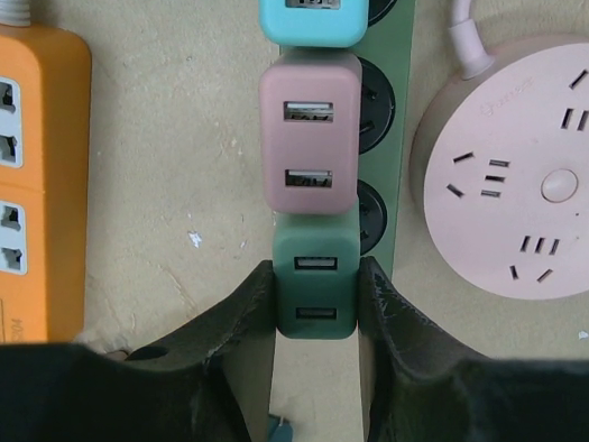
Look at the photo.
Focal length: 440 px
Which way should the orange power strip slide to get farther from the centre of the photo, left or right?
Left.
Suppose the frame gets spun around a half turn. Would the orange power strip then be to the right or left of the seated green adapter?
Right.
Treating the picture as a map oriented with south at the top, which is further south: the orange power strip or the seated green adapter?
The orange power strip.
